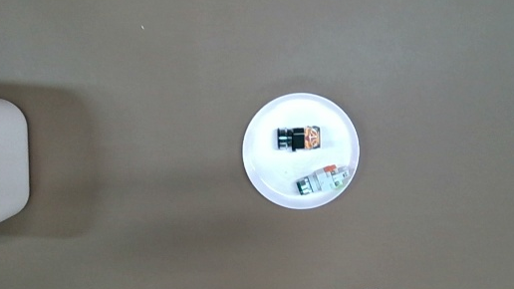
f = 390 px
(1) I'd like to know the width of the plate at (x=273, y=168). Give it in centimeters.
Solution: 18.6
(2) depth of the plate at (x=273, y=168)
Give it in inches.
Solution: 24.9
